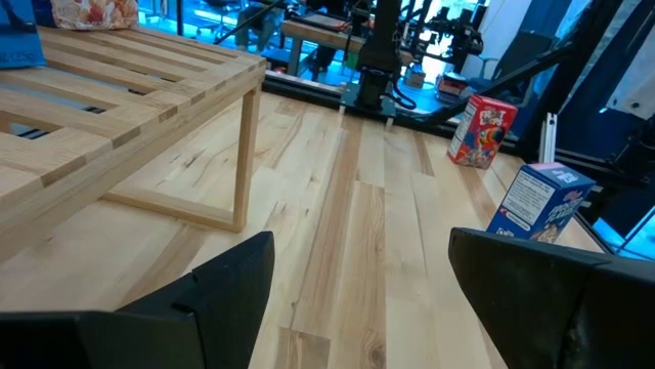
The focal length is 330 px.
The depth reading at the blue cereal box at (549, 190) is 31 cm.
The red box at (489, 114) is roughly 8 cm across.
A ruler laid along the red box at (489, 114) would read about 13 cm.
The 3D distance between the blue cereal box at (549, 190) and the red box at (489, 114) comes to 32 cm.
